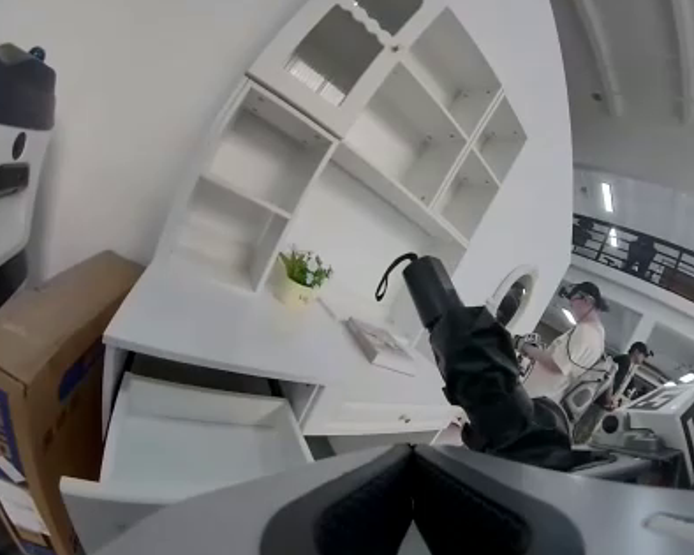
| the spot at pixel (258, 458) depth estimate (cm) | 48.2 |
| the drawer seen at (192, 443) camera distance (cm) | 44.7 |
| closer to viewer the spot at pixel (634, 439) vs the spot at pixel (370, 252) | spot at pixel (634, 439) |
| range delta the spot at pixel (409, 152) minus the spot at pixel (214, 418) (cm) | 58.9 |
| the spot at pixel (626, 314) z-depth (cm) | 297.4 |
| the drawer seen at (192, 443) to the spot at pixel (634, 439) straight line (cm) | 66.7 |
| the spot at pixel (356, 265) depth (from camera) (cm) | 119.5 |
